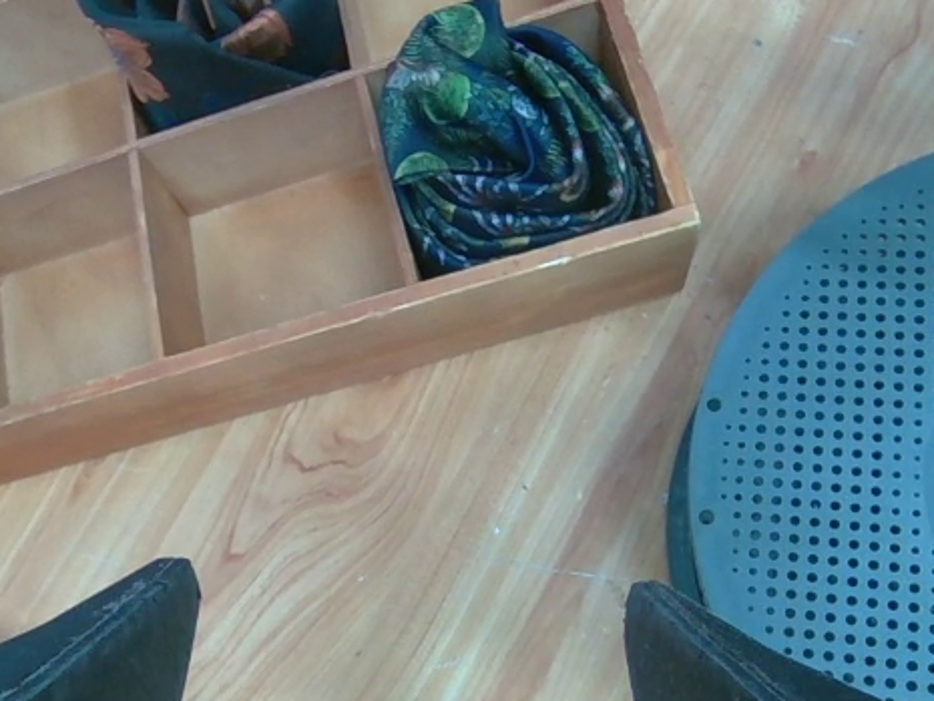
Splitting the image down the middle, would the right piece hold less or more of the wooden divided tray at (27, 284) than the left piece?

Less

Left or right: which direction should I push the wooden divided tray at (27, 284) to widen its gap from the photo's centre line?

Left

